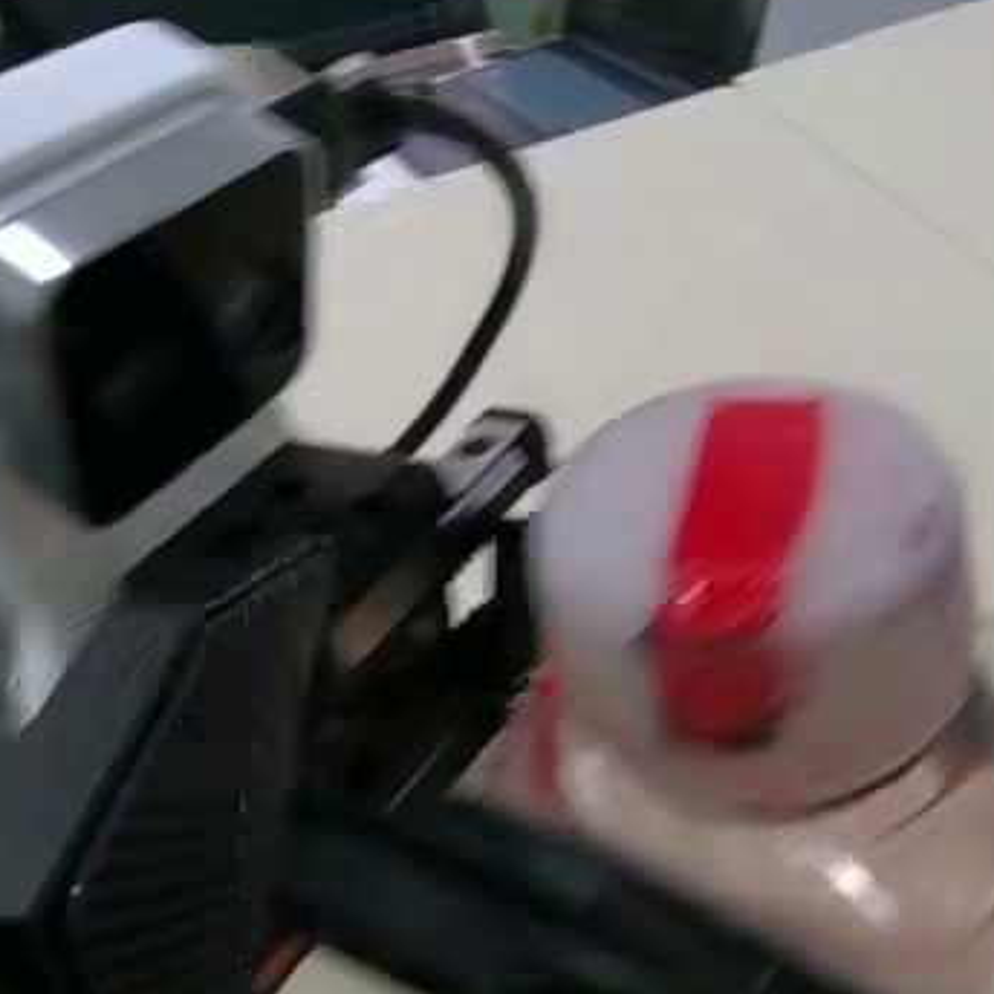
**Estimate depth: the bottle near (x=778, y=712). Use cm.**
8.7 cm

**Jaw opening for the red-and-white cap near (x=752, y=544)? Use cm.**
3.5 cm

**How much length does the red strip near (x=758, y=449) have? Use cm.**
3.0 cm

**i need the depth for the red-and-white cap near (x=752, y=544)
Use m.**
0.087 m

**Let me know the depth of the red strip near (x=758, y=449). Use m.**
0.096 m

